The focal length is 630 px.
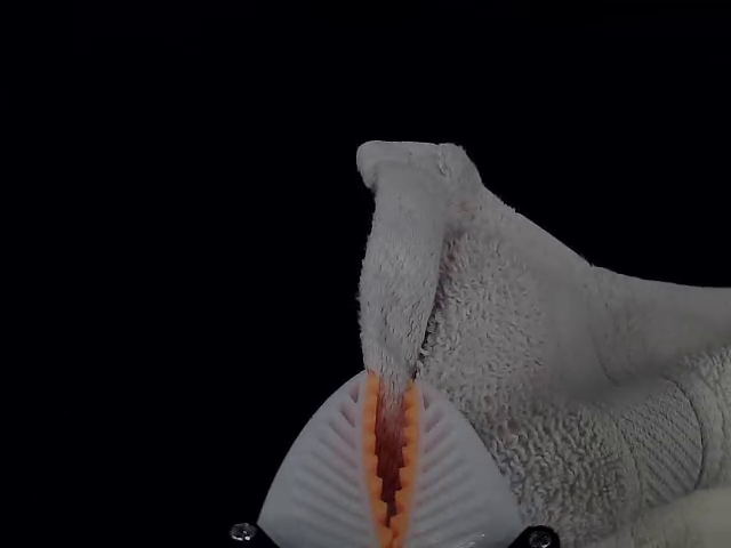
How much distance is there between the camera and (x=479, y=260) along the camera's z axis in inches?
6.14
